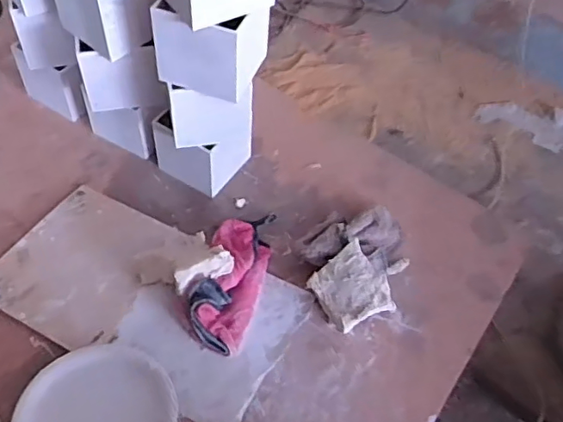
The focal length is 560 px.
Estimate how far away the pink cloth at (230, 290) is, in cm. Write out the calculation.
Opposite edges: (271, 214), (212, 351)
Real size ≈ 20.9 cm
Size in the image = sqrt((271 - 212)^2 + (351 - 214)^2) = 149 px
Depth = focal length * real size / size in the image = 560 * 20.9 / 149 = 78.6 cm
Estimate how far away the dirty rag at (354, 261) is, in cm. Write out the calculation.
Opposite edges: (333, 213), (378, 313)
Real size ≈ 15.9 cm
Size in the image = sqrt((378 - 333)^2 + (313 - 213)^2) = 110 px
Depth = focal length * real size / size in the image = 560 * 15.9 / 110 = 80.9 cm
